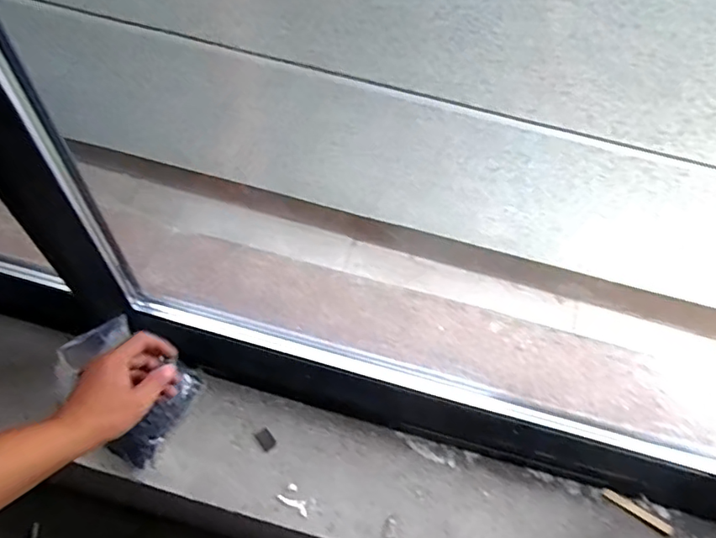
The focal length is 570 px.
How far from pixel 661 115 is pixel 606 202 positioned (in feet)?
1.013

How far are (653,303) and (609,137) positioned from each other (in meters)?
0.716

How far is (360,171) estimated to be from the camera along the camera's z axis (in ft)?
5.633

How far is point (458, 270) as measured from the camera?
1925 mm

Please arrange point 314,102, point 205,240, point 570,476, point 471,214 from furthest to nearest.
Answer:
point 471,214 > point 314,102 > point 205,240 > point 570,476

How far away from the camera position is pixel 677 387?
1725mm

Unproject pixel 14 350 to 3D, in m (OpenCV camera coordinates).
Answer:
(-0.583, 0.139, 0.966)

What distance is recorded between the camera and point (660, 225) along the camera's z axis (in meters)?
1.566

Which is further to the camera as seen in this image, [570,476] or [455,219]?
[455,219]

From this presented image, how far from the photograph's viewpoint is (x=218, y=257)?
3.487 ft

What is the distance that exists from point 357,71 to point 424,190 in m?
0.435

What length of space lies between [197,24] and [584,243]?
4.022ft

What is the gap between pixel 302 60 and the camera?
55.95 inches

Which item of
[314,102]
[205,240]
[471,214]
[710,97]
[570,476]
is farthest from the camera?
[471,214]

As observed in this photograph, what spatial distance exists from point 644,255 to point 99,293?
57.60 inches

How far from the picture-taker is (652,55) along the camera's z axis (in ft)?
3.819

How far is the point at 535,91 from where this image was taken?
4.269 ft

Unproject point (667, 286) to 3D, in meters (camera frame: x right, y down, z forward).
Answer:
(0.943, 0.052, 1.733)

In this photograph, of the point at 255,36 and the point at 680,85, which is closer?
the point at 680,85

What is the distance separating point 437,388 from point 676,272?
1147mm

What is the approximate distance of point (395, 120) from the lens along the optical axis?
1.517 metres

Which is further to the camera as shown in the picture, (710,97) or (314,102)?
(314,102)

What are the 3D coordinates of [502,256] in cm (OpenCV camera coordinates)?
(46.9, -4.0, 185.1)
